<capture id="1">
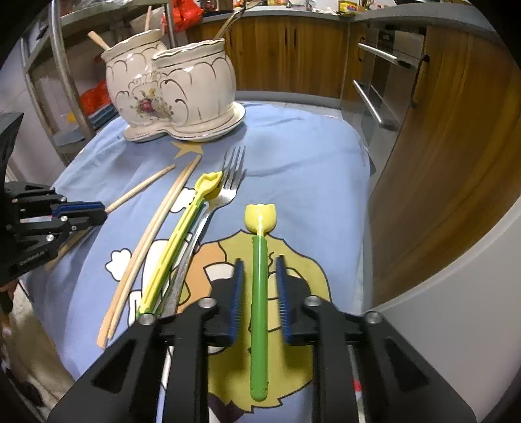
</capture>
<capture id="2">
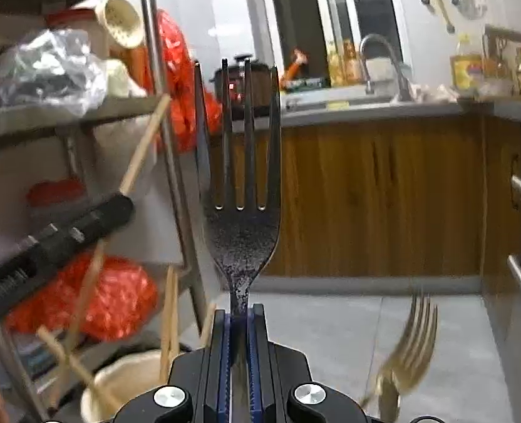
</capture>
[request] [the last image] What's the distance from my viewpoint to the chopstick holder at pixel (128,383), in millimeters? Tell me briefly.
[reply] I'd say 235 millimetres.
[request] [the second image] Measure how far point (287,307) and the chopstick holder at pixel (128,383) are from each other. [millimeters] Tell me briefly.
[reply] ~1425 millimetres
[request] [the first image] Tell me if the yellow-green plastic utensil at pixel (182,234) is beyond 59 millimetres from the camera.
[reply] yes
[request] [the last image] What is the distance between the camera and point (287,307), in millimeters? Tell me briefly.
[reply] That's 1615 millimetres.
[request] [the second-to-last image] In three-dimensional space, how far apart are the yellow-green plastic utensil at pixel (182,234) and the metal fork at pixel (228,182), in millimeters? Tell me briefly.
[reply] That's roughly 64 millimetres.
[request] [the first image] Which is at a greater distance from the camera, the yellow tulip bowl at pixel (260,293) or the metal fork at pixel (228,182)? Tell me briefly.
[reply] The metal fork.
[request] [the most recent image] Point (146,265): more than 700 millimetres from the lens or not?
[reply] yes
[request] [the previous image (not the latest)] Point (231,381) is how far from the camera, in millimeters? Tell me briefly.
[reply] Its depth is about 85 millimetres.
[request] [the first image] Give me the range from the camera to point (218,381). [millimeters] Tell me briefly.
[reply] Looks like 85 millimetres.
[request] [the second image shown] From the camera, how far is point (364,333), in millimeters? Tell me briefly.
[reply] Roughly 1332 millimetres.
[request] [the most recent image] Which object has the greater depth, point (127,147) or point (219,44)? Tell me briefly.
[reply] Probably point (219,44).
